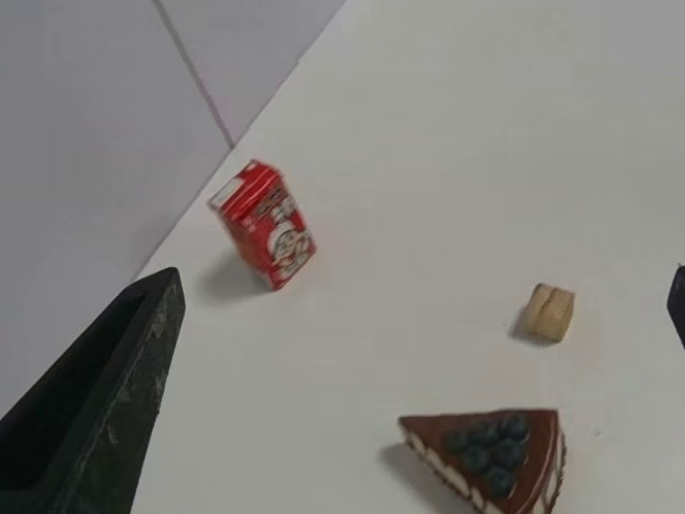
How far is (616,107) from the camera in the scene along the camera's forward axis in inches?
21.10

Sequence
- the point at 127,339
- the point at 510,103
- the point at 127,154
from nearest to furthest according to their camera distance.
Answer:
the point at 127,339
the point at 127,154
the point at 510,103

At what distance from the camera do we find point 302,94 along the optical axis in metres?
0.651

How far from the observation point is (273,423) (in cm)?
44.7

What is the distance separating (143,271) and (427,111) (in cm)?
27.9

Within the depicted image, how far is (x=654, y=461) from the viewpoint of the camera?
36.6cm

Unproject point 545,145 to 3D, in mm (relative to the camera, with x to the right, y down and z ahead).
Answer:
(163, -89, 532)

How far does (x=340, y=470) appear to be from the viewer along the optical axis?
415mm

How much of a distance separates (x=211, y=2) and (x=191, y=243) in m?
0.198

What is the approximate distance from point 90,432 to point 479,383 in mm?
369

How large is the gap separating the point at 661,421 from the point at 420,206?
23.9 centimetres

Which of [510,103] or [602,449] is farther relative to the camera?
[510,103]

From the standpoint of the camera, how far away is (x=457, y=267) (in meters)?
0.483

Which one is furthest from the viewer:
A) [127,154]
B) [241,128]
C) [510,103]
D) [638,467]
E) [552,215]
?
[241,128]

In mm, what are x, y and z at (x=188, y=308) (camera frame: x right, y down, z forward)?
(-121, 41, 530)

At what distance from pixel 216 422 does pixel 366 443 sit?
0.110 m

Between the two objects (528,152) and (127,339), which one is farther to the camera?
(528,152)

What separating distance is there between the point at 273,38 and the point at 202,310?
0.912ft

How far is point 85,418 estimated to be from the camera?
0.083m

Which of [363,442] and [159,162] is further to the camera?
[159,162]

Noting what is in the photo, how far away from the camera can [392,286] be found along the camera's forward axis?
19.27 inches

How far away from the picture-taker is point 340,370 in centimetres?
45.9

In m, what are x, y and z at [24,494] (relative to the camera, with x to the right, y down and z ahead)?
(-0.035, 0.026, 0.072)
